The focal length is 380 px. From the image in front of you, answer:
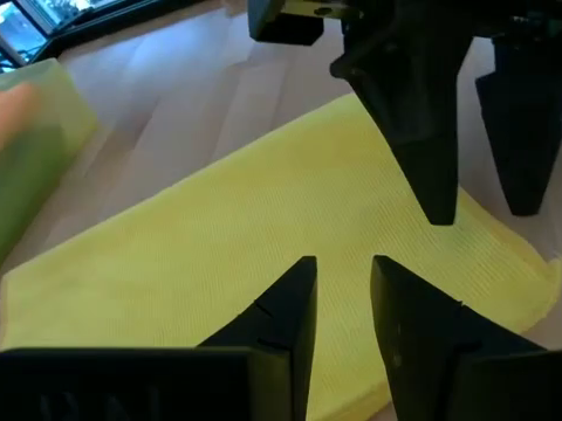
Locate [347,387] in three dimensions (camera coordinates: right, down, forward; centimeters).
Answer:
(2.7, 7.4, 15.4)

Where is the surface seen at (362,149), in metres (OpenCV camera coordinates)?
(0.052, -0.039, 0.240)

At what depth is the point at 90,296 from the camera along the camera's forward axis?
0.802 feet

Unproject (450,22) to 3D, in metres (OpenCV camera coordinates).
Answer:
(0.056, -0.063, 0.123)

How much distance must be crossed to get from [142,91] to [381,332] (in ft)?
1.373

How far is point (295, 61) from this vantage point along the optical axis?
34.8cm

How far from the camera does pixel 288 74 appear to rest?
0.338m

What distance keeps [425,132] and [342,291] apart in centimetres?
8.5

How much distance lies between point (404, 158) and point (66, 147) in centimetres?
35.4

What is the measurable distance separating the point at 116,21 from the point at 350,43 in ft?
1.860

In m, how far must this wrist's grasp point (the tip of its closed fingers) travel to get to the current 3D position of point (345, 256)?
0.089

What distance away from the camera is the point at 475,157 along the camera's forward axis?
0.676ft

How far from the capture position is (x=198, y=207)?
0.260m

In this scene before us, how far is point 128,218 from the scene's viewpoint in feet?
0.922

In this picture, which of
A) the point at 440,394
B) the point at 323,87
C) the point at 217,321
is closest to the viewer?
the point at 440,394

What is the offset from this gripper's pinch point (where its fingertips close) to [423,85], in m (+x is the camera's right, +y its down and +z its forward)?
(0.035, -0.066, 0.027)

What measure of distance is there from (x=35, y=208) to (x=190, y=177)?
0.561ft

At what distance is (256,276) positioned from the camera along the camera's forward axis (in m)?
0.210

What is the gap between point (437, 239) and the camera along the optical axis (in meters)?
0.179

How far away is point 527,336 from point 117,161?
1.120 feet

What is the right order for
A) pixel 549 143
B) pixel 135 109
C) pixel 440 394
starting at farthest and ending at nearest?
pixel 135 109
pixel 549 143
pixel 440 394

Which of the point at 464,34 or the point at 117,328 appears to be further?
the point at 117,328

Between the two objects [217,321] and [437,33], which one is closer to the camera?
[437,33]

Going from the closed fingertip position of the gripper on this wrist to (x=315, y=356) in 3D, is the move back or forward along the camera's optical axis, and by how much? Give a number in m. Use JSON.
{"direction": "forward", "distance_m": 0.060}

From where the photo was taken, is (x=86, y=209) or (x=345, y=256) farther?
(x=86, y=209)

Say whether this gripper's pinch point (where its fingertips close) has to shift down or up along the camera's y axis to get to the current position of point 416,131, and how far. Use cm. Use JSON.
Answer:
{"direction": "up", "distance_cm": 5.2}

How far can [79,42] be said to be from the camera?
2.090 ft
